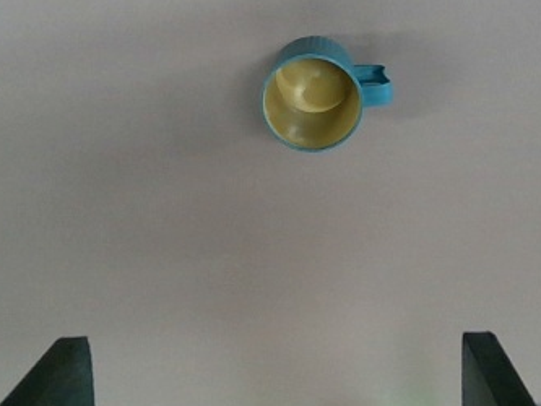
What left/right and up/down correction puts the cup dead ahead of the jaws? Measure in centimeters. right 1.3 / up 3.1
